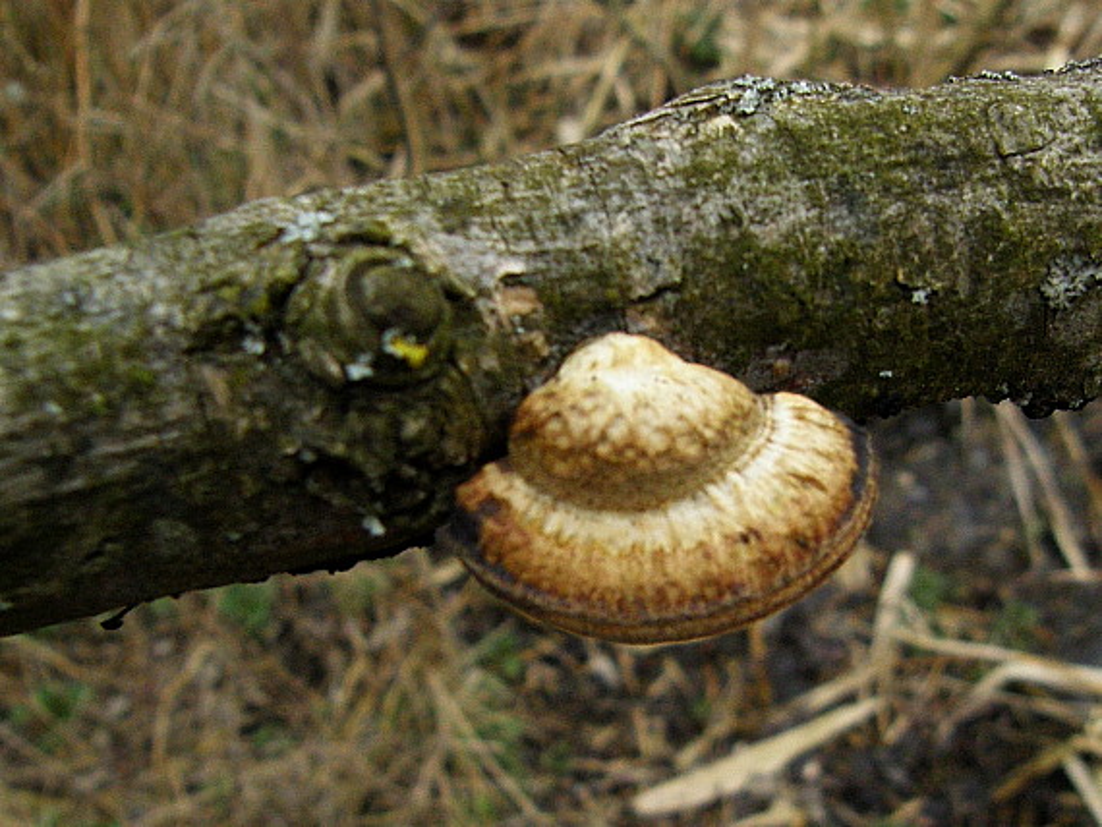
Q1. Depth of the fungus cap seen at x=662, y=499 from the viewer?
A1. The fungus cap seen at x=662, y=499 lies at roughly 24.1 centimeters from the camera.

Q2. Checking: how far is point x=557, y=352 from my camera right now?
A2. Along the camera's viewing axis, point x=557, y=352 is 23.9 centimeters out.

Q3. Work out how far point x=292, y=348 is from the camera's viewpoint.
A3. The distance from the camera to point x=292, y=348 comes out to 22.0 centimeters.

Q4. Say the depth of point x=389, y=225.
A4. The z-distance from the camera to point x=389, y=225 is 22.9 centimeters.

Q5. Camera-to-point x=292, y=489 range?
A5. In this image, the depth of point x=292, y=489 is roughly 22.6 centimeters.

